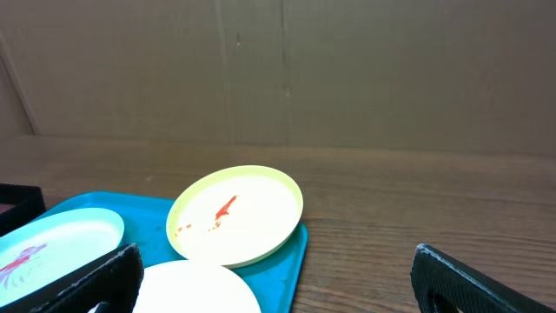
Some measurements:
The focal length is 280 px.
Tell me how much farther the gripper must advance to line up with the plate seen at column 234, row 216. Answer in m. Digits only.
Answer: 0.257
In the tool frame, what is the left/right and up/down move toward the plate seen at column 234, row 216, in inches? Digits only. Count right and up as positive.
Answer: [-2.3, -6.8]
